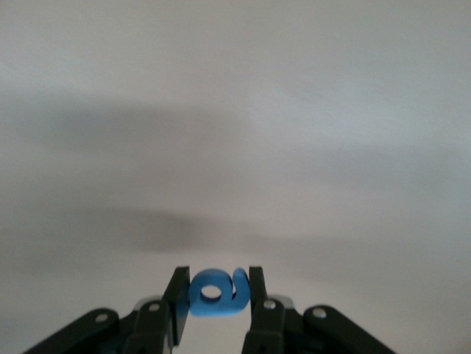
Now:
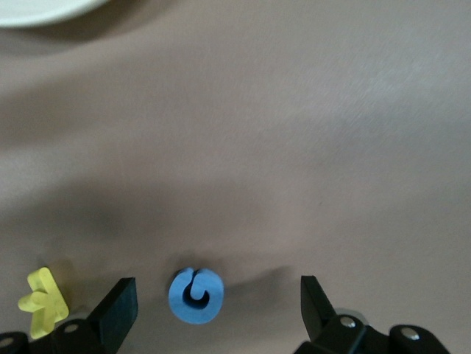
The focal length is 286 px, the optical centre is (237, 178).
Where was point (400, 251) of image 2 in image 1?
[44, 303]
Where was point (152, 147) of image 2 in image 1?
out of view
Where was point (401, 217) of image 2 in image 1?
[50, 282]
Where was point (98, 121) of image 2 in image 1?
out of view
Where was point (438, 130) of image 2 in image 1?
[90, 236]
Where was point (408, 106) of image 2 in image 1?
[73, 214]
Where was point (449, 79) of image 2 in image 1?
[106, 207]
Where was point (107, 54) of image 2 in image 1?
out of view
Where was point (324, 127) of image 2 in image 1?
[9, 206]
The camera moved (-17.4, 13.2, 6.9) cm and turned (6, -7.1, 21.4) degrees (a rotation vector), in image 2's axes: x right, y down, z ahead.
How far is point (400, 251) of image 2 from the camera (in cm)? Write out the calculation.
Same point in image 1: (44, 303)
Lens distortion: small
With the camera's turn undone = (44, 303) rotated by (-6, 7.1, -21.4) degrees = (143, 387)
Parallax in x = 143 - 400 = -257 px
Pixels from centre = 143 - 237 = -94 px
Depth = (focal length · move right - pixels from centre · move ahead) / parallax = (286 · (-17.4) - (-94) · 6.9) / (-257) = (-4976.4 - (-648.6)) / (-257) = -4327.8 / (-257) = 16.8 cm
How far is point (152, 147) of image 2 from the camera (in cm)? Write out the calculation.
Same point in image 1: out of view, so can't triangulate
Depth ≈ 16.4 cm
